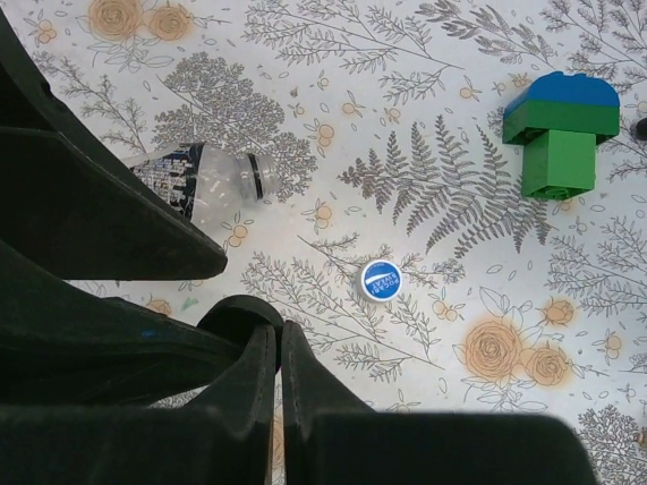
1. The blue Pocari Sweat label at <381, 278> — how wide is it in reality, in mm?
25 millimetres
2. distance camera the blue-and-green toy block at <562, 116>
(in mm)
293 millimetres
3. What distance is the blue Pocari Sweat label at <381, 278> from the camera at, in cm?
30.0 centimetres
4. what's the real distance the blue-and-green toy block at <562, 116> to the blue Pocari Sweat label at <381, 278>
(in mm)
162 millimetres
